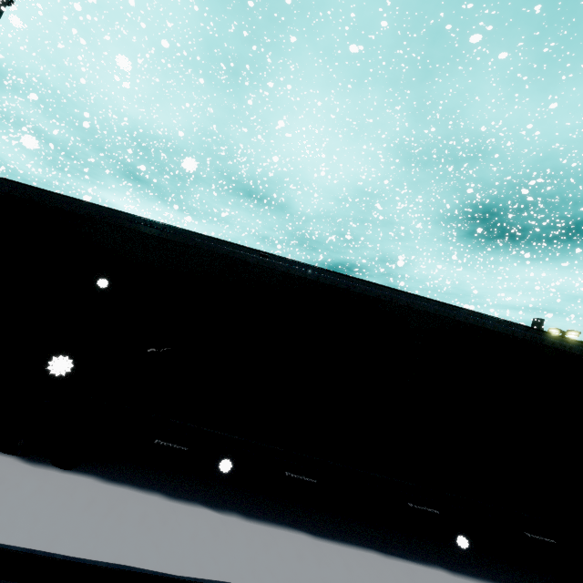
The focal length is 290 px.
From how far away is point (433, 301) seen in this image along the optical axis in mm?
4688

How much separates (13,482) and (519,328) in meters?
7.30

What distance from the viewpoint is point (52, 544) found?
281 centimetres

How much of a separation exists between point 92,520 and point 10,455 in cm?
177

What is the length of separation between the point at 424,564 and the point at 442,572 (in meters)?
0.22

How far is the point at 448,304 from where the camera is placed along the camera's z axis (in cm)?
468

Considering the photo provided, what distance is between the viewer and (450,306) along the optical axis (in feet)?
15.4

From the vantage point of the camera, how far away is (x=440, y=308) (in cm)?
462

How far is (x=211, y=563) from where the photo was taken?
310cm

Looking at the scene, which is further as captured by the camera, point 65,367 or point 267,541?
point 267,541

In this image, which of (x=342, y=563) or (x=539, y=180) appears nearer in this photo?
(x=342, y=563)

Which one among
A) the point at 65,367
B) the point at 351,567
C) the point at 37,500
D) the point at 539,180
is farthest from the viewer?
the point at 539,180

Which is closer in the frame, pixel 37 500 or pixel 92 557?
pixel 92 557

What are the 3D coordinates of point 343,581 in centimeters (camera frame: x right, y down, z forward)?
(60, 334, 336)

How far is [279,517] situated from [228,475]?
119 centimetres

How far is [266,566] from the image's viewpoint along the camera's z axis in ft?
10.7

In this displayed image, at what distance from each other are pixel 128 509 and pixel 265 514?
5.95 feet

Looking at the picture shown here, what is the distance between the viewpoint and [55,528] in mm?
2988

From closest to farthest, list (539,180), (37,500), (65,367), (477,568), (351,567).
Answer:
(65,367), (37,500), (351,567), (477,568), (539,180)

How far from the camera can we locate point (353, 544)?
409 centimetres

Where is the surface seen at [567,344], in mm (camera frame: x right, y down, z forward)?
(4416, 854, 4672)

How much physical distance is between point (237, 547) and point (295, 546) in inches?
30.6

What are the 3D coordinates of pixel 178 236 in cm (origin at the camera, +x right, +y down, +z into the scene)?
(-176, -86, 452)
